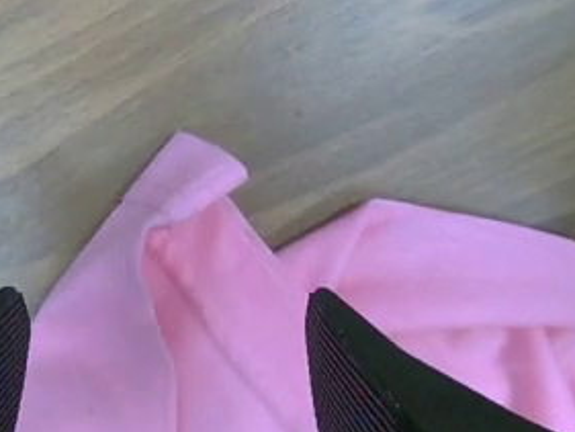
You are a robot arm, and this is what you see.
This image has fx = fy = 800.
Q: Estimate the camera's range to the pink t-shirt at (181, 379). In cm, please. A rough figure will do. Reply in plain English.
A: The depth is 21cm.
Q: Need depth of pixel (508, 54) from the camera. In cm, please. A rough figure will do. Reply in plain English.
A: The depth is 23cm.
Q: Distance of pixel (338, 76) from the lens? In cm, please. A rough figure will do. Reply in plain English.
A: I'd estimate 22cm.
Q: Can you tell how far pixel (68, 338) is from the camera? In cm, please. A rough figure will do. Reply in plain English.
A: That's 21cm.
Q: quick q: pixel (164, 361) under 10cm from the cam? True or false?
A: false
Q: From the camera, how far is pixel (555, 426)? In cm, please. A rough figure will do. Reply in plain English.
A: Estimated at 24cm.
Q: Pixel (185, 371) is less than 10cm from camera, true? True or false?
A: false
